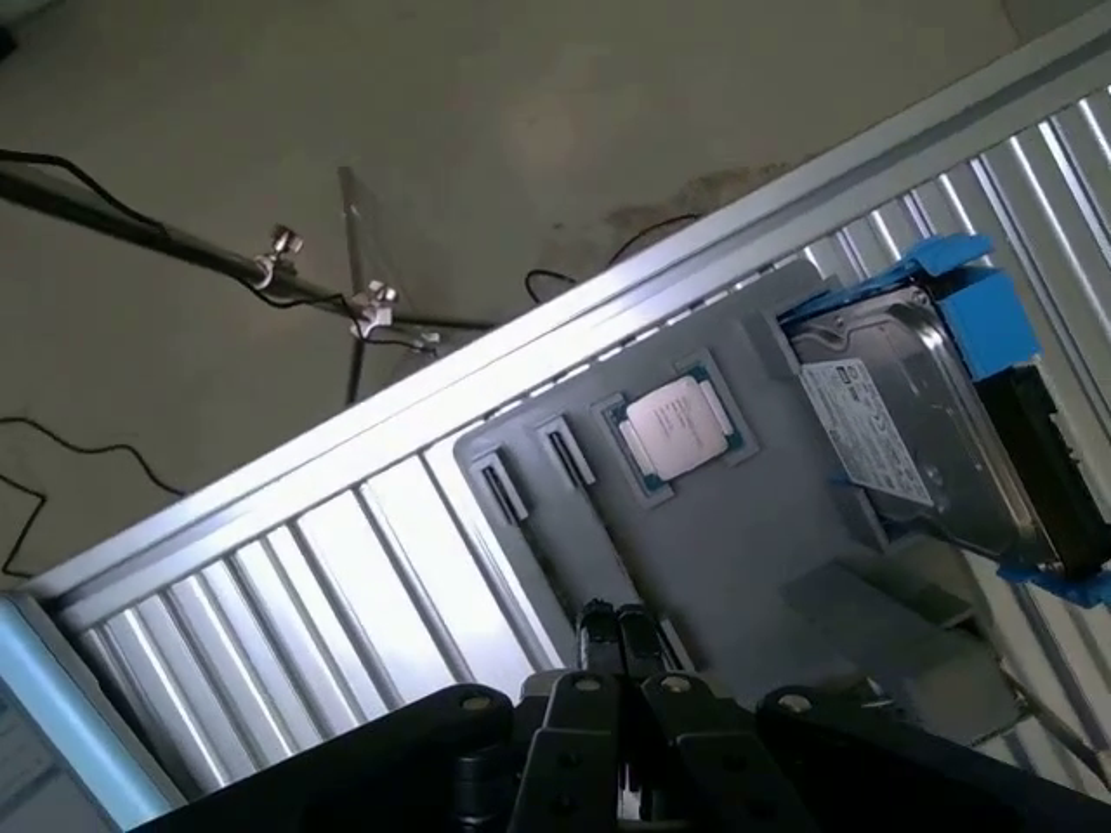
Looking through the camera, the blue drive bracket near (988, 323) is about 7 in away.
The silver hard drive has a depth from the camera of 9 in.
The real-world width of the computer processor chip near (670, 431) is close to 2 in.
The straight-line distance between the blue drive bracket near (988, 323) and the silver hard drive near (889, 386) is 2 in.
